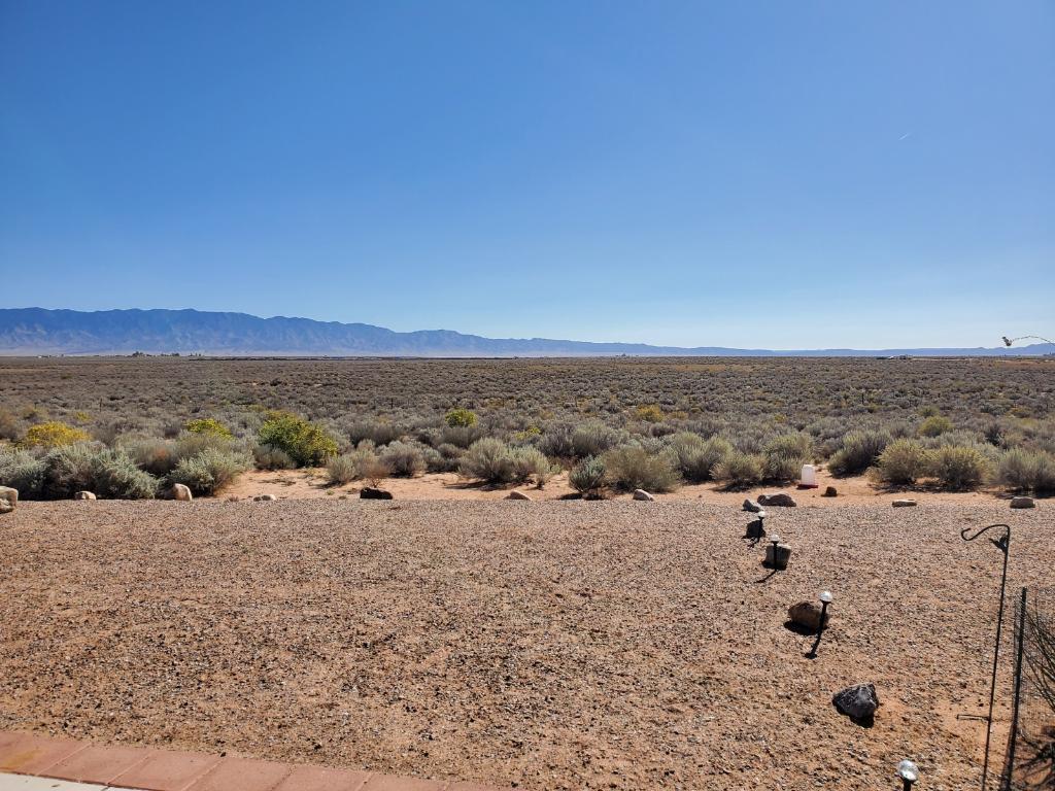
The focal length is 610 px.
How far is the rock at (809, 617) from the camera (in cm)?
466.0
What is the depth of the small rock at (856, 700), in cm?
355.7
